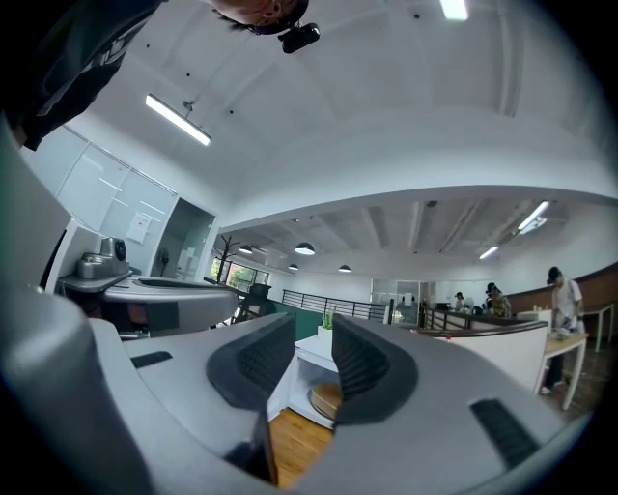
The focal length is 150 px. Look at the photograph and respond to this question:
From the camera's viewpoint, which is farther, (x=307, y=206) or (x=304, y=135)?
(x=304, y=135)

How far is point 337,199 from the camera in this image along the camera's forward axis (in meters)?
1.522

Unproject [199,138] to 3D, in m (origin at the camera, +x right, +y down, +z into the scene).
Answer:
(-1.619, -1.533, 1.513)

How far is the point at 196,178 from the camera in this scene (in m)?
2.438

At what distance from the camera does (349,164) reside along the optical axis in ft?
5.292

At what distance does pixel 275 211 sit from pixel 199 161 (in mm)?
2323

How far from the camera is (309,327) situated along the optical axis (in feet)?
3.843

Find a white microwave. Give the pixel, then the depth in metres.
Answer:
(315, 350), 0.386 metres

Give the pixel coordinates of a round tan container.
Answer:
(326, 399)

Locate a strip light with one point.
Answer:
[179, 120]

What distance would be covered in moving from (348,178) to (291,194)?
835mm

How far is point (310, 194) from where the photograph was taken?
1778 mm

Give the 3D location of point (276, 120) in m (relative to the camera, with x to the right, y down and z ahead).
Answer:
(-0.598, -2.152, 2.034)

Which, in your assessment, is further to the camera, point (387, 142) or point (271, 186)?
point (271, 186)

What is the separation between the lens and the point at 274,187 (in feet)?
7.602

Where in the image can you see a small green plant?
[328, 318]

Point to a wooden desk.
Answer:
(294,440)

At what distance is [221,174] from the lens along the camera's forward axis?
2.892 m

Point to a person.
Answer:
(561, 291)

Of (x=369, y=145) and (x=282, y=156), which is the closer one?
(x=369, y=145)

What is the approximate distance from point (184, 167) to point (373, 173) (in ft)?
11.263

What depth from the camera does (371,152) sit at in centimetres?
150.4

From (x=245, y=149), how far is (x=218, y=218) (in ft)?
5.268
